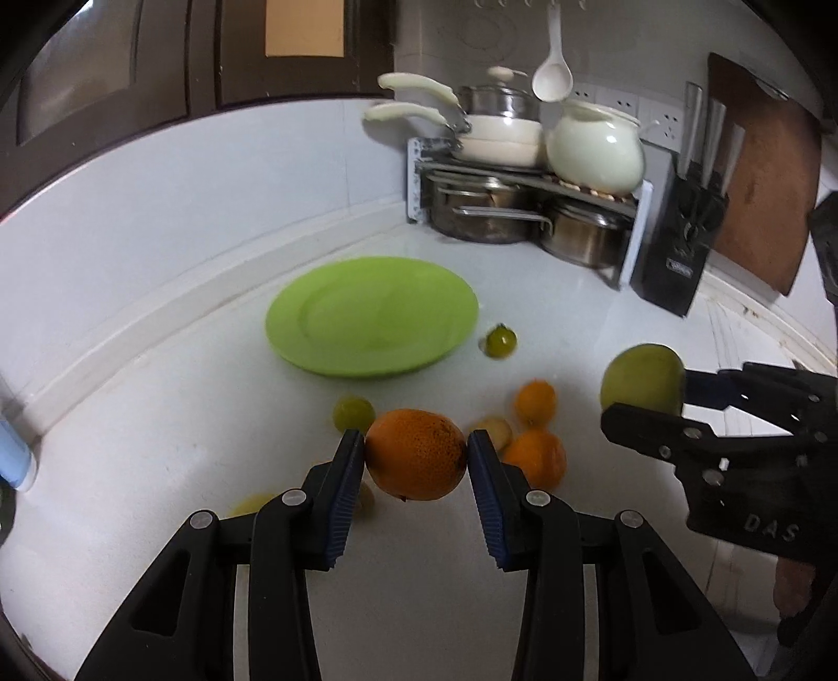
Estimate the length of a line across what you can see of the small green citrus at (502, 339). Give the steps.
Real size ≈ 3.2 cm
Endpoints: (487, 355), (512, 331)
Size in pixels = √((512 − 487)² + (355 − 331)²) = 35 px
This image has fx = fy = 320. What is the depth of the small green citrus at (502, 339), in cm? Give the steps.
Distance = focal length × real size ÷ size in pixels = 320 × 3.2 ÷ 35 = 29.3 cm
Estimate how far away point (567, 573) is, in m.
0.047
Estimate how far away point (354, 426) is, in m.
0.214
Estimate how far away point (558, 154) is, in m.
0.359
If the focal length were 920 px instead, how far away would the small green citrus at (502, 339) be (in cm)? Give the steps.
Distance = focal length × real size ÷ size in pixels = 920 × 3.2 ÷ 35 = 84.1 cm
